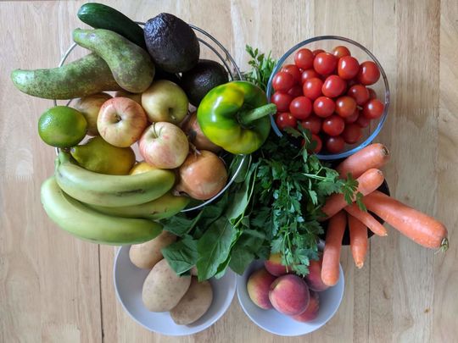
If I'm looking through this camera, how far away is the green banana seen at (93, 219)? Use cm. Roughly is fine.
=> 88 cm
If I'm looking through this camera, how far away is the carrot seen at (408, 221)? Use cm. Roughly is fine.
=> 100 cm
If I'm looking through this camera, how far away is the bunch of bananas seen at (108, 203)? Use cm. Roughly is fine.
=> 88 cm
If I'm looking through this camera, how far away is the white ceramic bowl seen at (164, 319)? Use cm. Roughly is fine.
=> 109 cm
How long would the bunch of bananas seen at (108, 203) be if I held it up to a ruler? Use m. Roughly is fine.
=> 0.20 m
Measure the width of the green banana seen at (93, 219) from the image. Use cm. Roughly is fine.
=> 4 cm
